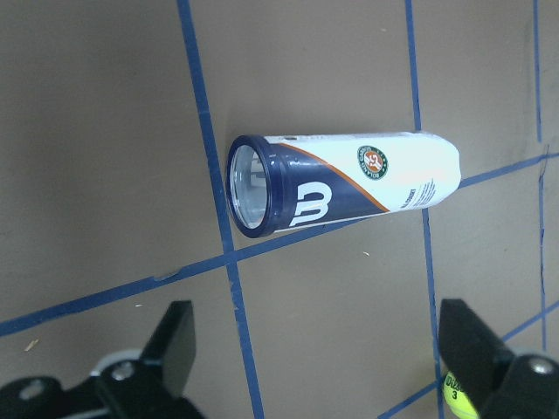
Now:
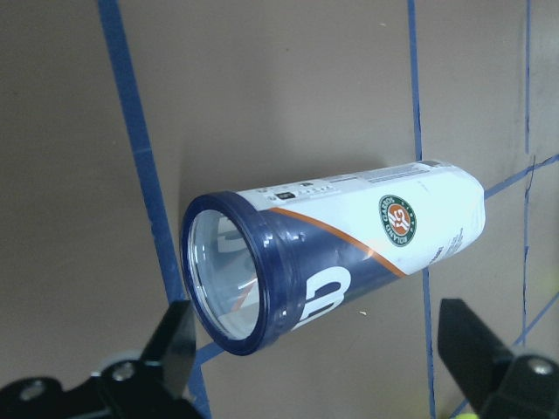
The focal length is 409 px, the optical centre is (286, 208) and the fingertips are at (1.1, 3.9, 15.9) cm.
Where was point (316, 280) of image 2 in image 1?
[304, 188]
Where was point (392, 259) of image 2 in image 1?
[366, 187]
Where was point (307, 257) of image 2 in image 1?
[299, 173]
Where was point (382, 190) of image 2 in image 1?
[362, 142]
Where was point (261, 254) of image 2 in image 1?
[268, 167]
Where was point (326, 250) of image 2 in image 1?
[312, 170]
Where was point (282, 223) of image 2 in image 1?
[284, 152]
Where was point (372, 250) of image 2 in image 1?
[348, 177]
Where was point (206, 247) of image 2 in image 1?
[242, 173]
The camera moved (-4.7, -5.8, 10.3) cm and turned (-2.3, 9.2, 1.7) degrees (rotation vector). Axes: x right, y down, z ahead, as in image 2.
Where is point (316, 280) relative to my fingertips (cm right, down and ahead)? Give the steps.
Match in image 1: (304, 188)
Lens distortion: small
With the camera's turn undone = (304, 188) rotated by (2.3, -9.2, -1.7) degrees = (237, 172)
Shift in y = 172 − 280 = -108 px
Pixels from centre = 172 − 208 = -36 px
Depth = (focal length × move down − pixels from centre × move ahead) ÷ shift = (409 × (-5.8) − (-36) × 10.3) ÷ (-108) = (-2372.2 − (-370.8)) ÷ (-108) = -2001.4 ÷ (-108) = 18.5 cm
Right of the camera = (x − centre x) × depth ÷ focal length = (316 − 286) × 18.5 ÷ 409 = 1.4 cm
Down from the camera = (y − centre y) × depth ÷ focal length = (280 − 208) × 18.5 ÷ 409 = 3.3 cm
From the fingertips = (right, down, depth) − fingertips = (1.4, 3.3, 18.5) − (1.1, 3.9, 15.9) = (0.3, -0.6, 2.6) cm
Between the fingers? no
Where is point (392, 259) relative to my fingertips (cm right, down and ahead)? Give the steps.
Match in image 1: (366, 187)
Lens distortion: small
With the camera's turn undone = (366, 187) rotated by (2.3, -9.2, -1.7) degrees = (299, 170)
Shift in x = 299 − 392 = -93 px
Pixels from centre = 299 − 286 = 13 px
Depth = (focal length × move right − pixels from centre × move ahead) ÷ shift = (409 × (-4.7) − 13 × 10.3) ÷ (-93) = (-1922.3 − 133.9) ÷ (-93) = -2056.2 ÷ (-93) = 22.1 cm
Right of the camera = (x − centre x) × depth ÷ focal length = (392 − 286) × 22.1 ÷ 409 = 5.7 cm
Down from the camera = (y − centre y) × depth ÷ focal length = (259 − 208) × 22.1 ÷ 409 = 2.8 cm
From the fingertips = (right, down, depth) − fingertips = (5.7, 2.8, 22.1) − (1.1, 3.9, 15.9) = (4.6, -1.1, 6.2) cm
Between the fingers? no
